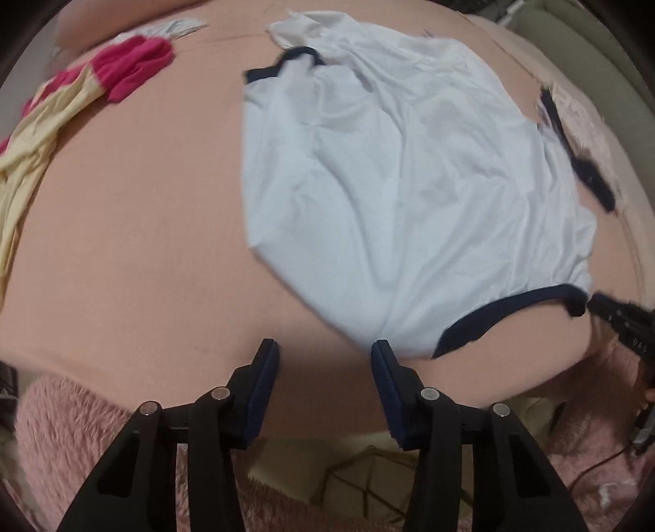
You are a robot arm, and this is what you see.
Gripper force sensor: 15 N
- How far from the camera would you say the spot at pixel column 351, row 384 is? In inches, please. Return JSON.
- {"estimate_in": 4.6}
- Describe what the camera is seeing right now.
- A white garment with dark navy trim lies on a peach padded surface, with a pink and yellow cloth at the left and black gripper jaws in the foreground.
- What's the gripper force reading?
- The gripper force sensor reads 15 N.
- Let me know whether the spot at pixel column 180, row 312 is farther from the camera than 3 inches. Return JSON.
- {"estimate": true}
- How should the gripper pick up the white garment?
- Pinch an edge gently and lift slowly.
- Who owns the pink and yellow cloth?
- I can't tell who owns it from the photo.
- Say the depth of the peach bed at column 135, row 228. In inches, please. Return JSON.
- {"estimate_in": 4.8}
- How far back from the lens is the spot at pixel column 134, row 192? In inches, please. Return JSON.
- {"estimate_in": 5.0}
